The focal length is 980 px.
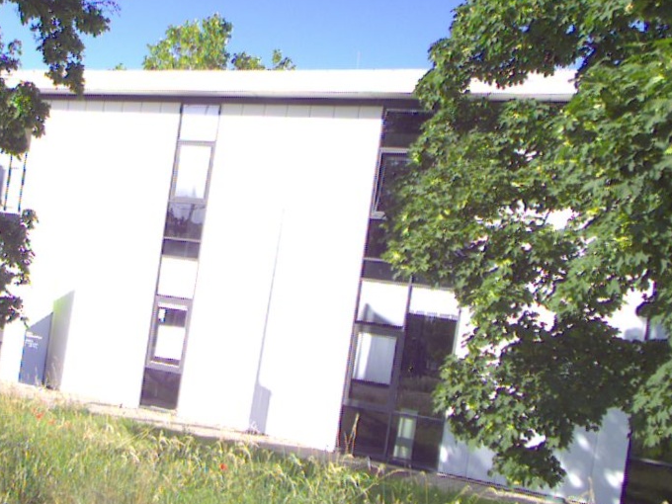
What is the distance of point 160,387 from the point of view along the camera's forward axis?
2796 centimetres

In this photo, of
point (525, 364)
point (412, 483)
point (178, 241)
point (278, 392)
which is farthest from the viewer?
point (178, 241)

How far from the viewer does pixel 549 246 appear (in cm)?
903

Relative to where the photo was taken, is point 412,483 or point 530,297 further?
point 412,483

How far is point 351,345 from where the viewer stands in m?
22.4

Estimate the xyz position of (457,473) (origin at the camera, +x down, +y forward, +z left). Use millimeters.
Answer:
(4551, 21135, -2494)

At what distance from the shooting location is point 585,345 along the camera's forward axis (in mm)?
10212

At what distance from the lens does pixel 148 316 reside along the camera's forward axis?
24.5m

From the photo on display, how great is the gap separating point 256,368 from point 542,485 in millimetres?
14576

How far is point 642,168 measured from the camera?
5564 millimetres

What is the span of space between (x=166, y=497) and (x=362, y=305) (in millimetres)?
15178

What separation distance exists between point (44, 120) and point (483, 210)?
19.3ft

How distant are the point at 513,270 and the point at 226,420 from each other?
597 inches

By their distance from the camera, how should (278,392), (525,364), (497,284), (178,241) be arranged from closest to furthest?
1. (497,284)
2. (525,364)
3. (278,392)
4. (178,241)

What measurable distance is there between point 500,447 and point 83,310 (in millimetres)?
17731

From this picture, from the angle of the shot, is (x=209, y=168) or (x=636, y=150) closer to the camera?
(x=636, y=150)

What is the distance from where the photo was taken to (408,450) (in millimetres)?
22543

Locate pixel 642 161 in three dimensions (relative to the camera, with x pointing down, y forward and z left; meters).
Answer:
(-0.44, 5.57, -1.58)

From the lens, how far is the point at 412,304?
22.0m

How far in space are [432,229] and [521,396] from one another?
6.10 feet

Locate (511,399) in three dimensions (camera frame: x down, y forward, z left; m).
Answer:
(1.33, 9.31, -1.57)

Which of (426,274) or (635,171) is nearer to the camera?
(635,171)

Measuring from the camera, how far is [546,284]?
30.4ft
